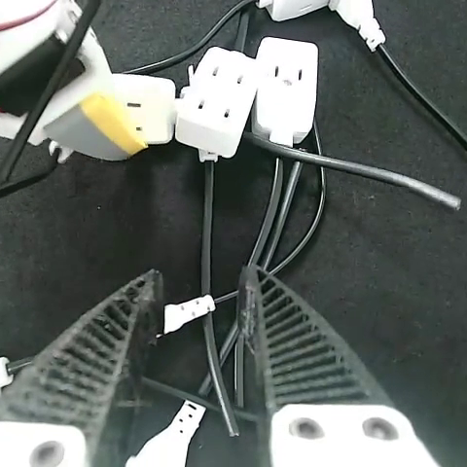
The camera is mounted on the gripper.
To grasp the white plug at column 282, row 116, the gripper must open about 2.8 cm.
